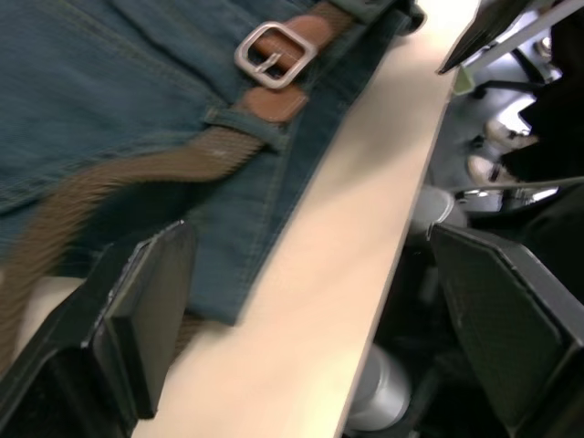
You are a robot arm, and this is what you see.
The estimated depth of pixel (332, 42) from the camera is 26 centimeters.
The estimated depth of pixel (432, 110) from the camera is 33 centimeters.
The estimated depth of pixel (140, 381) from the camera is 7 centimeters.
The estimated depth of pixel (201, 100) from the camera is 22 centimeters.
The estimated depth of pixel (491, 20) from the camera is 20 centimeters.
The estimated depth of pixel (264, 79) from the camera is 23 centimeters.
